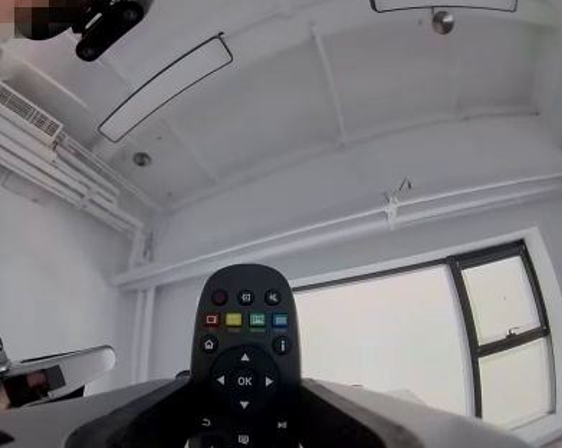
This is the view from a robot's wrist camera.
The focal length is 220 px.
What's the camera depth reading for the black remote control at (243,398)?
2.8 inches
Estimate the distance between the camera and the spot at (258,378).
3.0 inches
Give me the difference in range between the spot at (102,361) and the spot at (207,424), the first being farther.
2.6 inches
